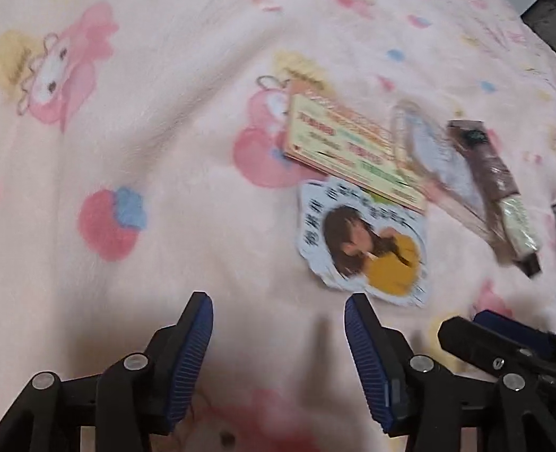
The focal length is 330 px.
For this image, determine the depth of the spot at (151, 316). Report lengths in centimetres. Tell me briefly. Roughly 11.5 centimeters from the viewpoint.
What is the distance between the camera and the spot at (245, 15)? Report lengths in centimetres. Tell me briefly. 17.5 centimeters, roughly.
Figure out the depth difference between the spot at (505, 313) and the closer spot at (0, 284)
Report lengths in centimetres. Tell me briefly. Close to 9.8 centimeters.
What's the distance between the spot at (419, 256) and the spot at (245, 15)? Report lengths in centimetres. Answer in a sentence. My estimate is 18.3 centimeters.
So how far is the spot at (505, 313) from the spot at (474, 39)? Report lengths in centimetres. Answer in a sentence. It's about 35.8 centimeters.
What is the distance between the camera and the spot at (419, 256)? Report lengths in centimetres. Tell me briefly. 18.0 centimeters from the camera.
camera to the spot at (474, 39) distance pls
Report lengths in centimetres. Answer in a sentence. It's 33.1 centimeters away.
